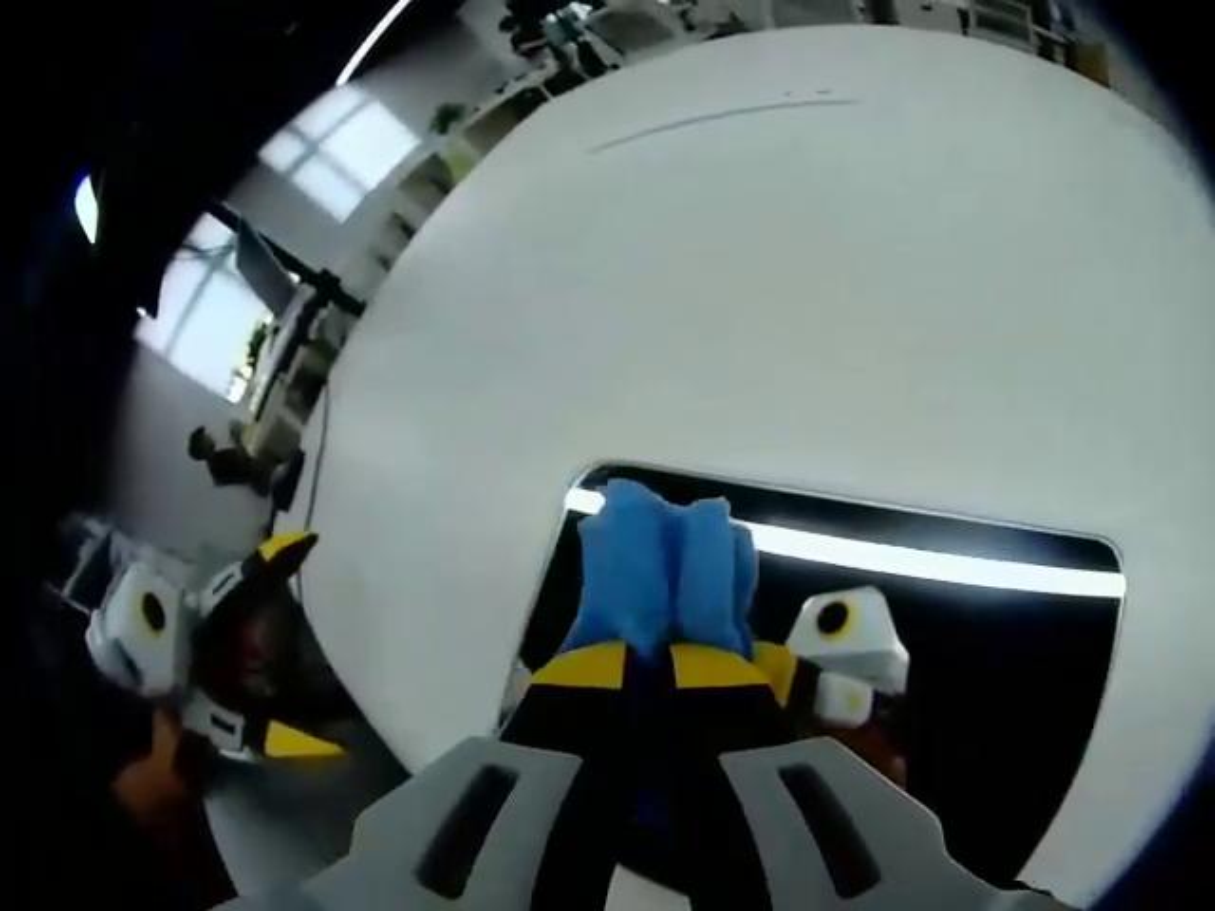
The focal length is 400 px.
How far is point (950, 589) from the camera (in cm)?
9.0
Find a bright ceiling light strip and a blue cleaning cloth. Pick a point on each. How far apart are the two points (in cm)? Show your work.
Bright ceiling light strip: pixel (786, 541), depth: about 12.5 cm
Blue cleaning cloth: pixel (669, 570), depth: about 11.3 cm
Difference in the image plane: about 4.1 cm
Depth difference = 12.5 - 11.3 = 1.2 cm
Straight-line distance = sqrt(difference in the image plane^2 + depth difference^2) = sqrt(4.1^2 + 1.2^2) = 4.3 cm
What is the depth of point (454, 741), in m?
0.163
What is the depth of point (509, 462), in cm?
21.3
